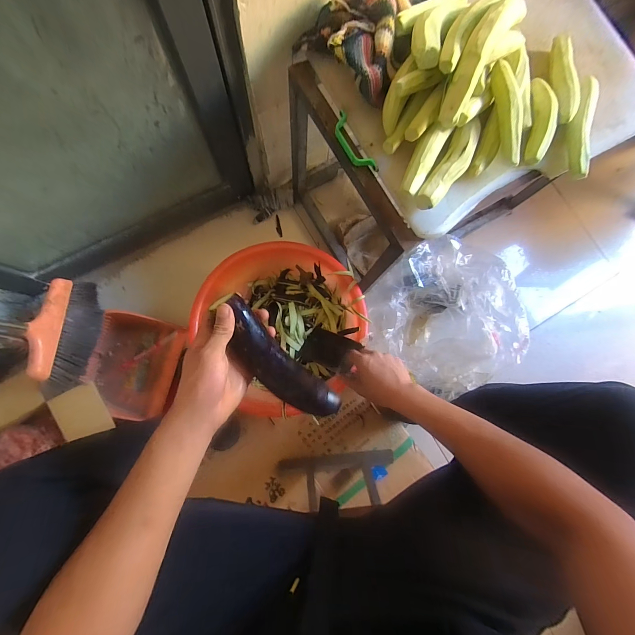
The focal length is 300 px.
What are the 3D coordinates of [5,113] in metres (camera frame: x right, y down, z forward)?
(-0.464, -0.303, 0.447)

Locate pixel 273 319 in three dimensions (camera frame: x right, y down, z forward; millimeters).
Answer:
(-121, 6, 830)

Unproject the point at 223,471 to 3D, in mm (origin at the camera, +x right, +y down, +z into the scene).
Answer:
(-251, 410, 800)

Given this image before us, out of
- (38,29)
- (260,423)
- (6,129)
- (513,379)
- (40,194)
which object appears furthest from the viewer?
(513,379)

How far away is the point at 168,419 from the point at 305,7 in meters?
0.667

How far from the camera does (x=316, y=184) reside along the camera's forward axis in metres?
0.938

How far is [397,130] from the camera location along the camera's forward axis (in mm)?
497

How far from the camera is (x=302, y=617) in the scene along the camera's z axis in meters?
0.338

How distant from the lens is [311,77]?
550mm

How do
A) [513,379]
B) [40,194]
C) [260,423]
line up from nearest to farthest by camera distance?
[40,194] < [260,423] < [513,379]

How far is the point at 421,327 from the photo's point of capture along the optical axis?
3.003ft

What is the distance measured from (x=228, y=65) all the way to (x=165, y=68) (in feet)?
0.345

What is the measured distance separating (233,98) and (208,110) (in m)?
0.067

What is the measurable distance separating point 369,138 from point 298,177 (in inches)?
14.62

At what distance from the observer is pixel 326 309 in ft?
2.748

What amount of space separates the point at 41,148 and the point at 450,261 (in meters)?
0.860

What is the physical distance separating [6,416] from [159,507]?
67.0cm

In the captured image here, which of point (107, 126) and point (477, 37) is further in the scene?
point (107, 126)

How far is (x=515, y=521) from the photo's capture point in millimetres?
356

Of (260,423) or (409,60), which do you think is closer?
(409,60)

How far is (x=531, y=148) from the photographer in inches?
20.50

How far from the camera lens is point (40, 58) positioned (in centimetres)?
40.0

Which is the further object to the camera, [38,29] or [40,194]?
[40,194]
